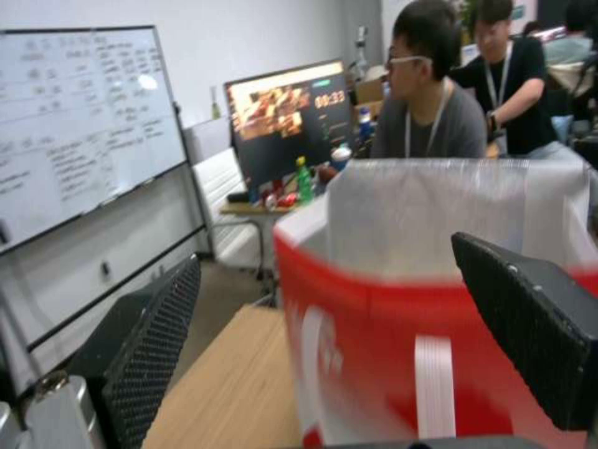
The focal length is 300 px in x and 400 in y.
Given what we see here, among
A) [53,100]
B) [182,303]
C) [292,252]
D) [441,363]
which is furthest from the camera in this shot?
[53,100]

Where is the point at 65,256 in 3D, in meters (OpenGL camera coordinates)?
(-1.677, -0.150, -2.145)

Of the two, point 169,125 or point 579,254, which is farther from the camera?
point 169,125

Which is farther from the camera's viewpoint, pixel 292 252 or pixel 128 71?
pixel 128 71

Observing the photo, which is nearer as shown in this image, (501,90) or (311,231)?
(311,231)

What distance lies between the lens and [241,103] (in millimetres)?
1304

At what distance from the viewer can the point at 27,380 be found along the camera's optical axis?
78.67 inches

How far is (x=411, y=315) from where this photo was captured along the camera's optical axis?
21.8cm

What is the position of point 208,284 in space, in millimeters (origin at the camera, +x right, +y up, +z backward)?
(-822, -382, -2747)

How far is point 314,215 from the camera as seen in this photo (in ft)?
1.321

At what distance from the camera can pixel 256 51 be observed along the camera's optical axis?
3440mm

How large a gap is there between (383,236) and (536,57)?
1.545m

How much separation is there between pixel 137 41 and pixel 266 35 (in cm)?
167.1

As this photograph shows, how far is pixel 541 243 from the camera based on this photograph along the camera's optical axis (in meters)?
0.354

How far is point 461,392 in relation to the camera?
8.60 inches

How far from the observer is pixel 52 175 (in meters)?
1.911

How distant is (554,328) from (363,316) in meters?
0.173

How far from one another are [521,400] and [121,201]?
2727 mm

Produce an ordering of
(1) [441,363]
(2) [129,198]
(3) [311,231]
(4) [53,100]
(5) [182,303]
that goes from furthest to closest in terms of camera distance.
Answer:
(2) [129,198], (4) [53,100], (3) [311,231], (1) [441,363], (5) [182,303]

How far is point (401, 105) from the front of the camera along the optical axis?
1142 millimetres

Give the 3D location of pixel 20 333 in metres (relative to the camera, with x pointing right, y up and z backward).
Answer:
(-1.824, -0.516, -1.957)

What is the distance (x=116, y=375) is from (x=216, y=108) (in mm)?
3164

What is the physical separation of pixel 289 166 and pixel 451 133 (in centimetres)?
69.0
